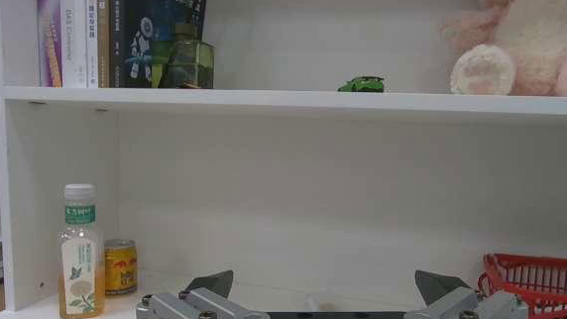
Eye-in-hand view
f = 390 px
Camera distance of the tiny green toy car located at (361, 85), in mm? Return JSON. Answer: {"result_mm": 468}
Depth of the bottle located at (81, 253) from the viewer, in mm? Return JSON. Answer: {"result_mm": 579}
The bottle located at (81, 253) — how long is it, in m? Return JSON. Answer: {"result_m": 0.207}
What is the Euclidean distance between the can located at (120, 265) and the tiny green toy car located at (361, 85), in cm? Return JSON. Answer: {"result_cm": 50.1}
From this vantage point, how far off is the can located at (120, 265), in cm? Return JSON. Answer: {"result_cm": 66.5}
